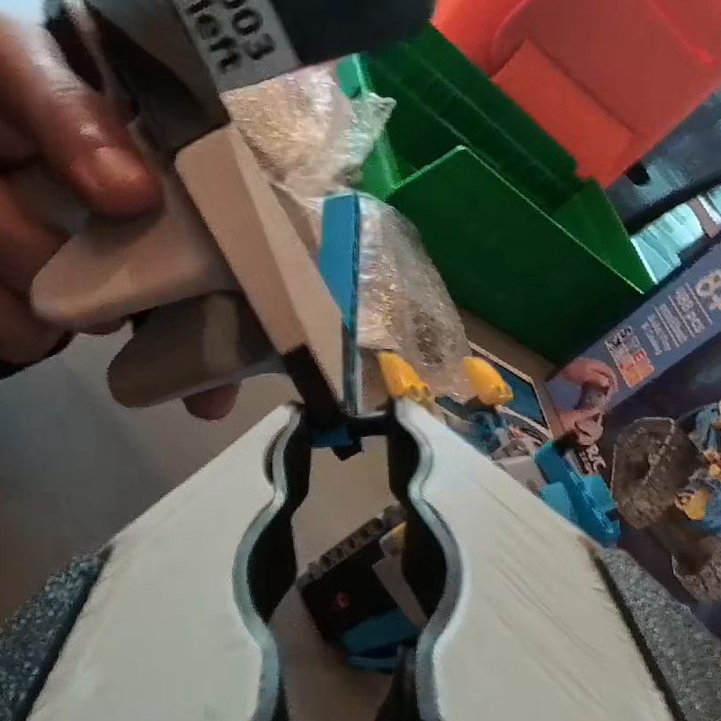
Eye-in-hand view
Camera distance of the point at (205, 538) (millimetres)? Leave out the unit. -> 94
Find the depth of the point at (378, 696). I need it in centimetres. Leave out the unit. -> 28.8
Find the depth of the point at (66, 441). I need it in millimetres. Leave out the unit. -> 270
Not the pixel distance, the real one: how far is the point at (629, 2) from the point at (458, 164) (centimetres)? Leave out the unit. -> 29.6
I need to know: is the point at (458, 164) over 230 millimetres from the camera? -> yes
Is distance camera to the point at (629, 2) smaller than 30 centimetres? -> no
